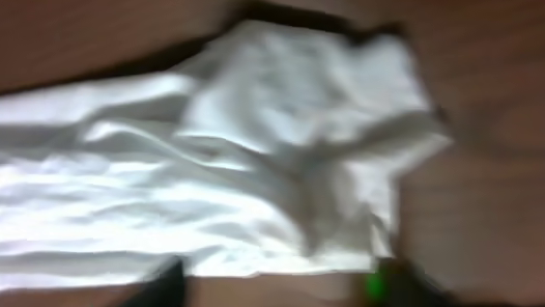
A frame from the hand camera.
Is pixel <400, 236> more in the foreground than pixel <397, 115>? Write 1 for yes and 0 for no.
0

How far into the scene is pixel <187, 141>, counting from the camera in centimeters? A rough figure will do. Number only.
17

which of pixel <263, 77> and pixel <513, 224> does the camera see from farther away
pixel <513, 224>

Depth to pixel <338, 61>, please. Answer in centimeters. A rough figure will do. Number only.
15

